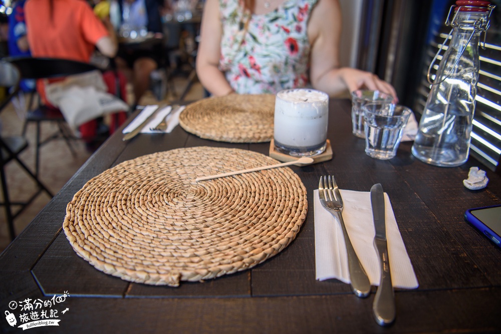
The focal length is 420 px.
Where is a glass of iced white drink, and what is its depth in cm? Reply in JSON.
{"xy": [300, 121], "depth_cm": 67.7}
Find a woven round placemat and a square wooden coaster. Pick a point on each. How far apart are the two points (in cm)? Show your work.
Woven round placemat: at (185, 215), depth ≈ 55.3 cm
Square wooden coaster: at (292, 158), depth ≈ 70.3 cm
Offset across the image ≈ 17.3 cm
Depth offset = 70.3 - 55.3 = 15.0 cm
Distance = sqrt(offset across the image^2 + depth offset^2) = sqrt(17.3^2 + 15.0^2) = 22.9 cm
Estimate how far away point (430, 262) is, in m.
0.485
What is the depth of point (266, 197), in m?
0.593
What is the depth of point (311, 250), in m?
0.504
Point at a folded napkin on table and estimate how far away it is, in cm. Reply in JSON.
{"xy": [359, 242], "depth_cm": 51.7}
